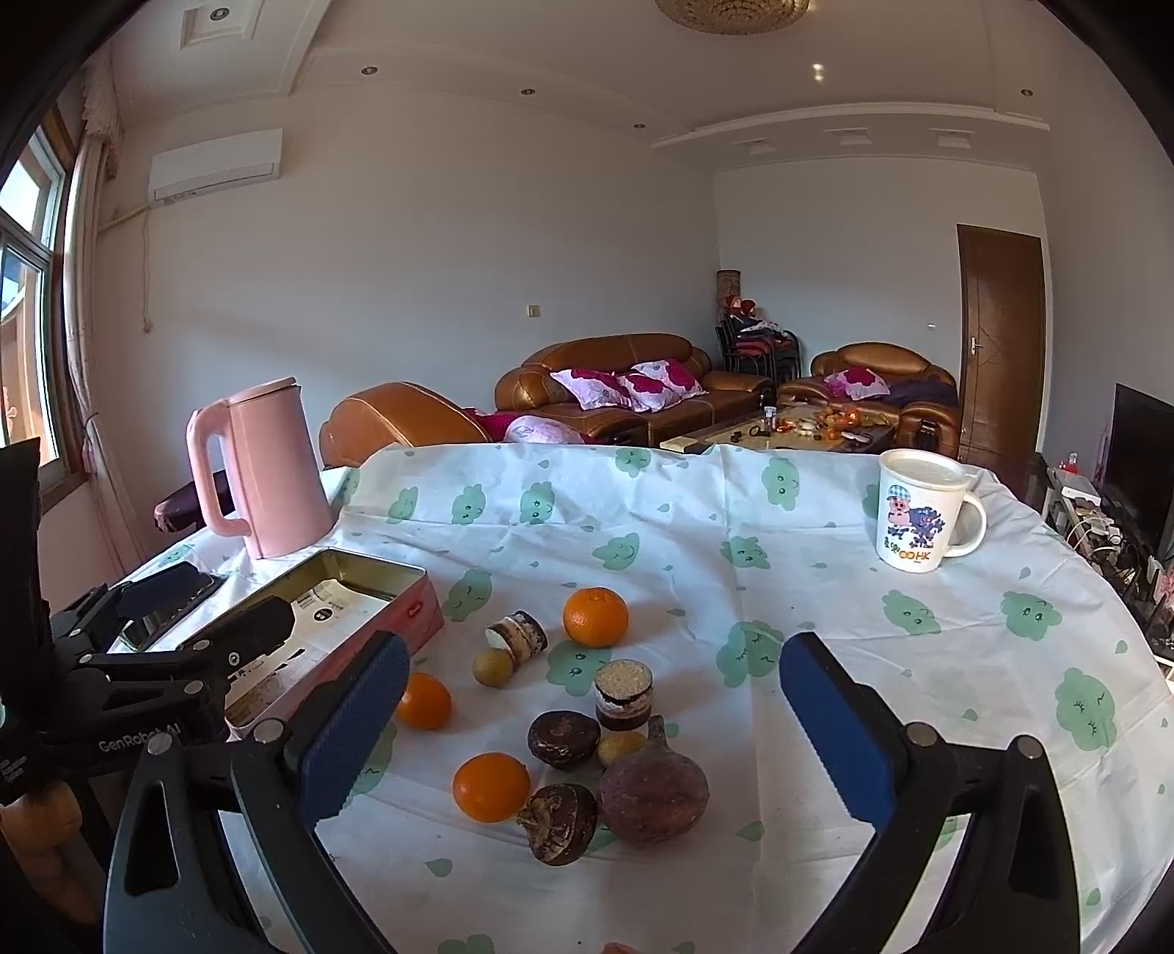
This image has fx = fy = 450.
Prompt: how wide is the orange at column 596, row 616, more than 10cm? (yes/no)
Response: No

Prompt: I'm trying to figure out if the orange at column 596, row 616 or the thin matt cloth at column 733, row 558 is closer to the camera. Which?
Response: The orange

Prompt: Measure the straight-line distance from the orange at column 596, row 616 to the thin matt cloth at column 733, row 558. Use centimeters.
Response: ~16.7cm

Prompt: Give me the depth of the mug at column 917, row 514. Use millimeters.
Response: ~324mm

